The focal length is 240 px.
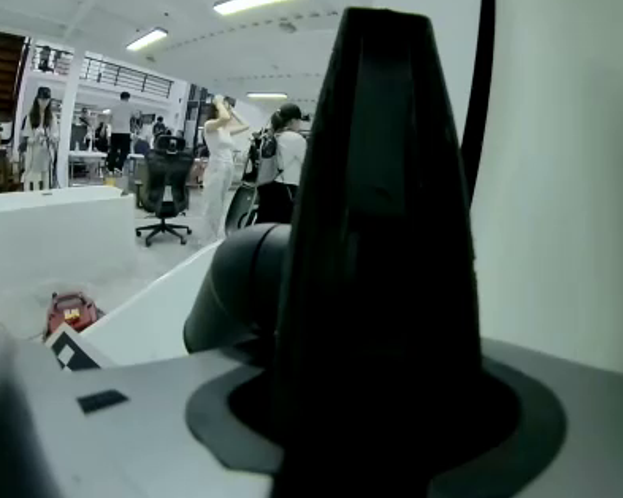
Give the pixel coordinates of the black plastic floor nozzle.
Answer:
(376, 275)

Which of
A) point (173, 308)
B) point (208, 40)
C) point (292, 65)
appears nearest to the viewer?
point (173, 308)

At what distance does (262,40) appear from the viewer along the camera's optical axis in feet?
10.301

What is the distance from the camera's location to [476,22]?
0.760 feet

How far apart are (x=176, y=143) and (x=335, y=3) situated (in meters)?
2.413

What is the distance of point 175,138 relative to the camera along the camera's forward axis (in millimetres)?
2371

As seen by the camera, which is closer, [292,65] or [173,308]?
[173,308]

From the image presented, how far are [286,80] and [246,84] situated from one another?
1.324m

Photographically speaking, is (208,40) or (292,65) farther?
(292,65)

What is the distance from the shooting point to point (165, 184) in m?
2.569

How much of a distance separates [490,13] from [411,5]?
153mm

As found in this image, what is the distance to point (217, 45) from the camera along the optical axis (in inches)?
136.55

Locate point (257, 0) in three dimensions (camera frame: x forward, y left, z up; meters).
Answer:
(1.688, 0.725, 2.397)

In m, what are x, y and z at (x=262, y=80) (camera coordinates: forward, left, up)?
(5.093, 1.416, 4.027)

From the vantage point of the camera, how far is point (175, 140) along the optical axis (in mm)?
2378

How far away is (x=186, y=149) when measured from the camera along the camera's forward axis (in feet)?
8.380

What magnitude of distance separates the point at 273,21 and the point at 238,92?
11.633 feet

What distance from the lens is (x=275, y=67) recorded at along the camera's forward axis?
13.981ft
